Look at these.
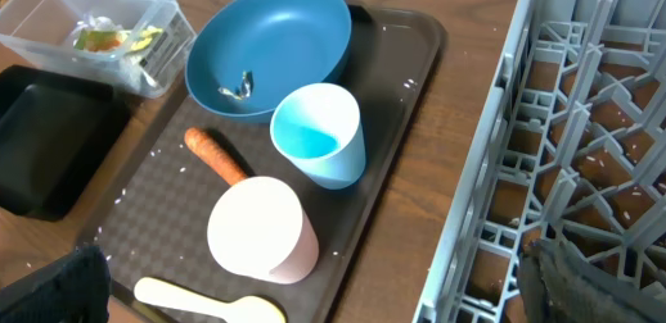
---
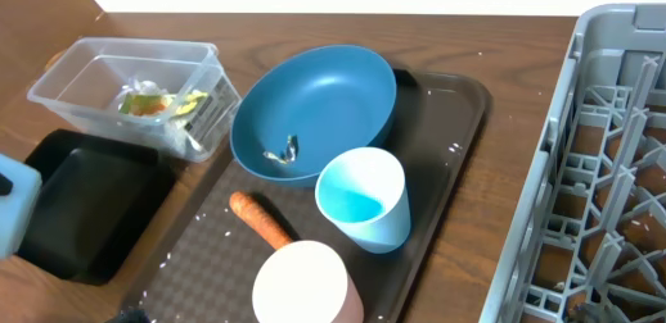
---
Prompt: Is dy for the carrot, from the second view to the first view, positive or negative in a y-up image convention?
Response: positive

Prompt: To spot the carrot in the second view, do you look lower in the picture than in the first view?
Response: yes

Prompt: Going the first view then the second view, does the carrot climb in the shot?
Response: no

